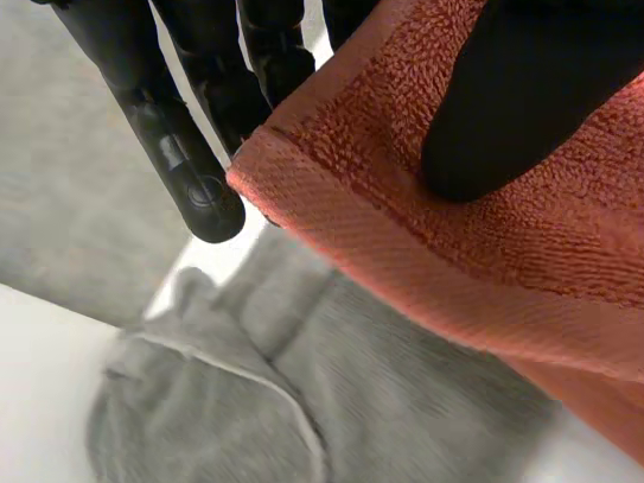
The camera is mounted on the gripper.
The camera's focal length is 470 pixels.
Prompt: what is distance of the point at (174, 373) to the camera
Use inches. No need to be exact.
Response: 13in or so.

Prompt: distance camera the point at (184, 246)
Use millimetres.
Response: It's roughly 669mm from the lens.

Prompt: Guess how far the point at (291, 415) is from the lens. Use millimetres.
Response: 240mm or so.

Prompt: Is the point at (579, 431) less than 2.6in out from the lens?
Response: no

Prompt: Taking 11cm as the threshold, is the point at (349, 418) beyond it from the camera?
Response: yes

